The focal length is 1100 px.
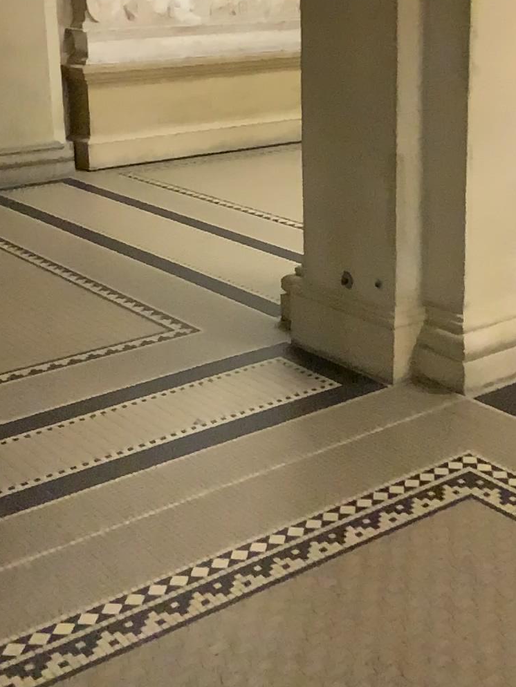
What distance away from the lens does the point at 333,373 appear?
414 cm

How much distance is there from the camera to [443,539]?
3009 millimetres

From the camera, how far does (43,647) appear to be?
2617mm

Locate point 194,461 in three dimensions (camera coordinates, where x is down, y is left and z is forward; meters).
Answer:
(0.36, 0.20, 3.50)

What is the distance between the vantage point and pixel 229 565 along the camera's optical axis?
2.92 metres

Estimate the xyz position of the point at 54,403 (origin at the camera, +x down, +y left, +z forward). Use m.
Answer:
(0.21, 0.70, 3.92)

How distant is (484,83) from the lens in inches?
148

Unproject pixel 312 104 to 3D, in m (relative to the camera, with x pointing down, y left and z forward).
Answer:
(-0.90, -0.21, 4.08)

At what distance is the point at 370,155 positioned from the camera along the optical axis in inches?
157

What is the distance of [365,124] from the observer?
396cm

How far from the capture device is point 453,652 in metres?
2.54

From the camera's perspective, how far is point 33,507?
324 centimetres
